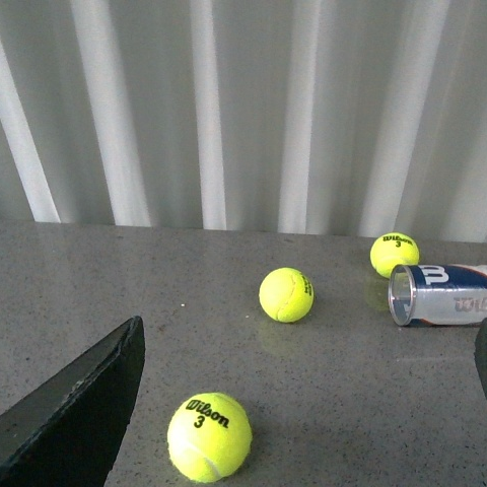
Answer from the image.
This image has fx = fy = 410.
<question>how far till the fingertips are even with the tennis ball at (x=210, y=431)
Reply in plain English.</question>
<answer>Measured along the approach axis, the fingertips are short of the tennis ball at (x=210, y=431) by 12.0 cm.</answer>
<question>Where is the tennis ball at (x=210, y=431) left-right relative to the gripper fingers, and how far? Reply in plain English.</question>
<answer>Taken left-right from the claw, the tennis ball at (x=210, y=431) is located 5.4 cm to the left.</answer>
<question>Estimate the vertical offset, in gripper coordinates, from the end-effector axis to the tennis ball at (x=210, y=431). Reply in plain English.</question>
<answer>The up/down move of the end effector in its own frame that lines it up with the tennis ball at (x=210, y=431) is 20.5 cm down.</answer>
